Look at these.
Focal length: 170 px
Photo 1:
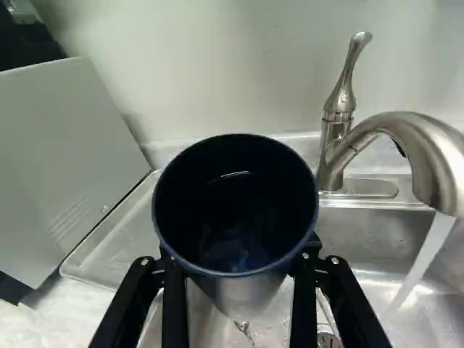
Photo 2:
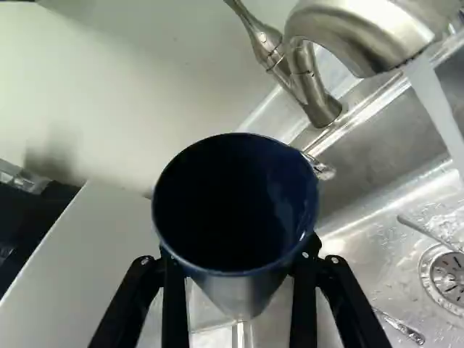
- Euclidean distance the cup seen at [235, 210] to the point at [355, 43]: 0.141 meters
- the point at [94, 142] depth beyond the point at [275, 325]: 0.160 meters
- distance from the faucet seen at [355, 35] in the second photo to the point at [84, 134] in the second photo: 0.569 meters
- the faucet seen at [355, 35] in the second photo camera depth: 0.092 meters
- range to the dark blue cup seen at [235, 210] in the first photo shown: 0.162 meters
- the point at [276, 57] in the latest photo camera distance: 0.246 meters
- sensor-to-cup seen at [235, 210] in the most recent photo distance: 0.160 meters
